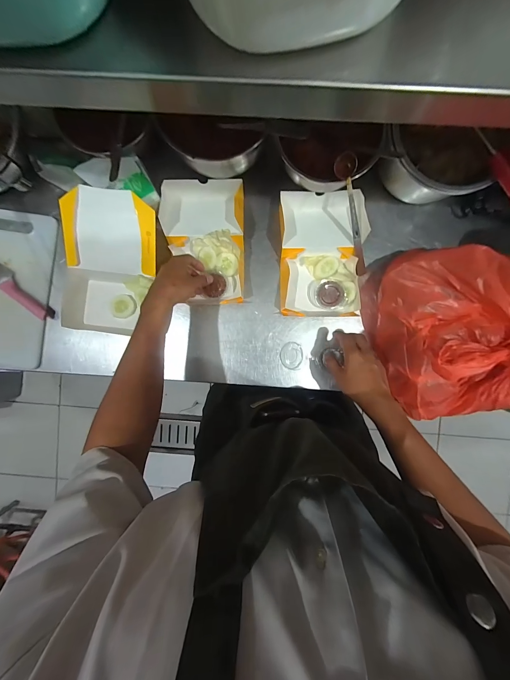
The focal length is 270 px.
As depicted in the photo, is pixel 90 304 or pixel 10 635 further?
pixel 90 304

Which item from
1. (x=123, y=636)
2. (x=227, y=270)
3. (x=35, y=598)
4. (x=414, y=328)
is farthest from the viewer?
(x=227, y=270)

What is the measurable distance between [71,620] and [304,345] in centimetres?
49.7

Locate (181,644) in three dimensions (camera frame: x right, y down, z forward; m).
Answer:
(-0.040, 0.164, 0.147)

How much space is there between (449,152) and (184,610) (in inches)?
26.19

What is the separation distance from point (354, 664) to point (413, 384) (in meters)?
0.425

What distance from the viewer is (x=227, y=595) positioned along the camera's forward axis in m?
0.166

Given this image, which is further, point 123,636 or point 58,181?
point 58,181

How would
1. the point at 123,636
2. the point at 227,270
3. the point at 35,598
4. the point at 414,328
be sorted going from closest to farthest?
the point at 123,636 < the point at 35,598 < the point at 414,328 < the point at 227,270

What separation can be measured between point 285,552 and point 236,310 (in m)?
0.445

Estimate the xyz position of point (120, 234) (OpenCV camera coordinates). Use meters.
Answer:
(-0.296, -0.231, 0.599)

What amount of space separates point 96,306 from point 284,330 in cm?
41.6

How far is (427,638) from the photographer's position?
0.154 metres

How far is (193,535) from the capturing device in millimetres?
212

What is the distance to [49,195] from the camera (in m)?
0.586

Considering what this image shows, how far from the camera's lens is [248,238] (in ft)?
1.919

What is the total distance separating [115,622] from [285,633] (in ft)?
0.324

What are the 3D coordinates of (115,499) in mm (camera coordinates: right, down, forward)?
(-140, 160, 274)

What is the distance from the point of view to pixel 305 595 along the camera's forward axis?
17.3cm

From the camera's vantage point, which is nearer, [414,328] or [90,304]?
[414,328]

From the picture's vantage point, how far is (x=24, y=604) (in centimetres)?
18.5

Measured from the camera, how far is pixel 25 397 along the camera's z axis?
5.324ft

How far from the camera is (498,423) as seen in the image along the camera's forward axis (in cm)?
151.1
